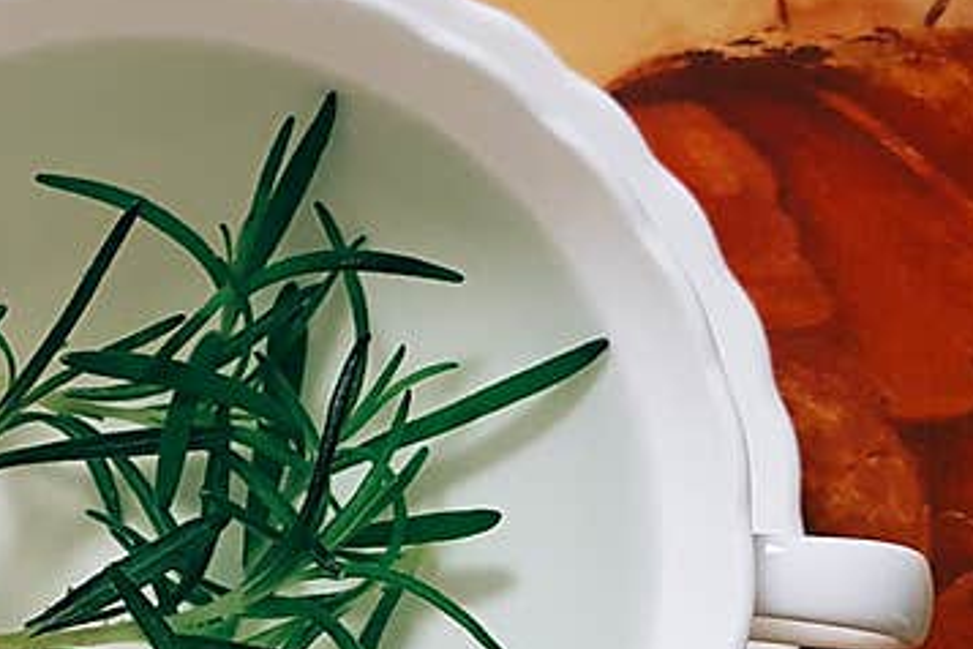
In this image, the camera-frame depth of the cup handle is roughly 34.7 cm.
